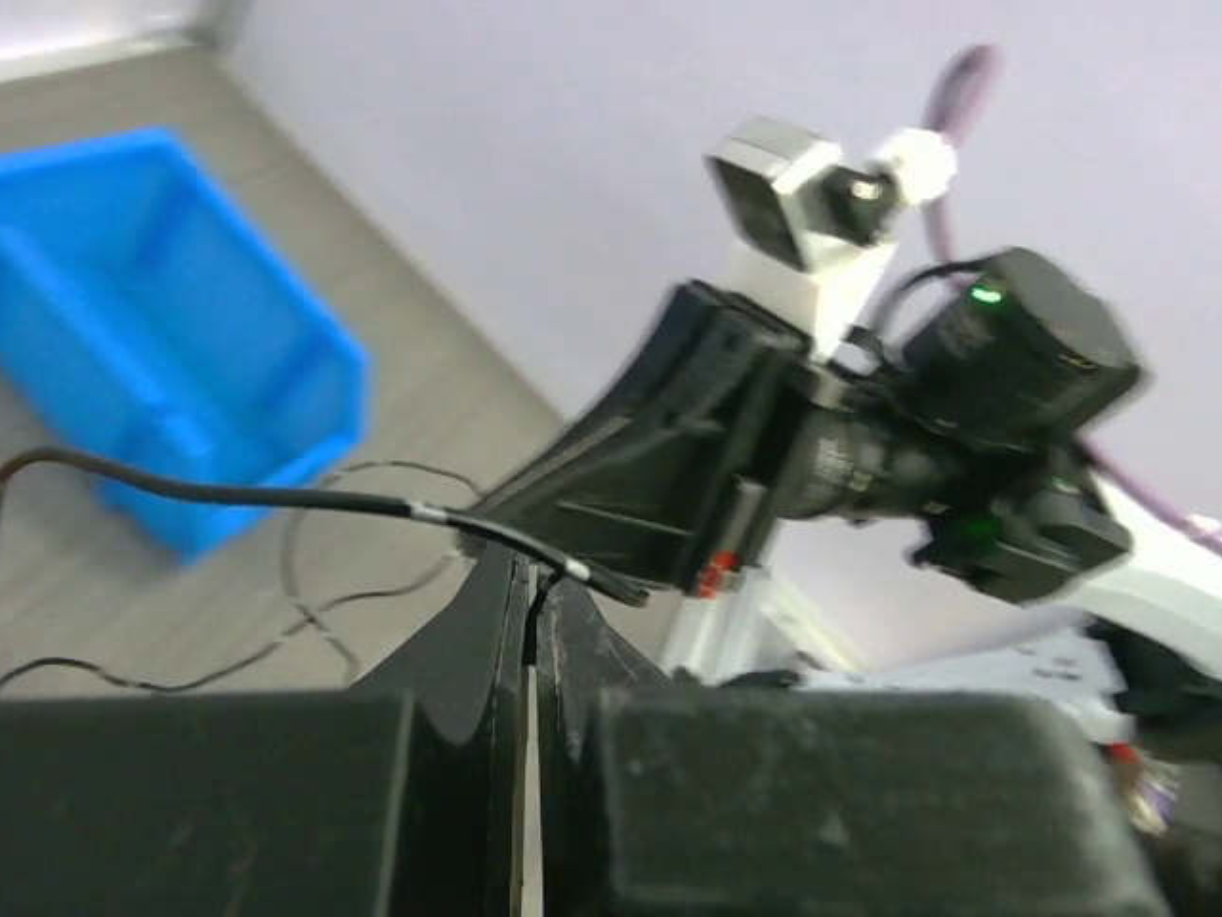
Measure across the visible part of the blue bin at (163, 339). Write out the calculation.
Physical size ≈ 17.4 cm
Opposite edges: (35, 406), (246, 220)
Apparent size = sqrt((246 - 35)^2 + (406 - 220)^2) = 281 px
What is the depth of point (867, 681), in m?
0.864
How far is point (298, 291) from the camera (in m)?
0.547
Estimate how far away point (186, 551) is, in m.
0.500
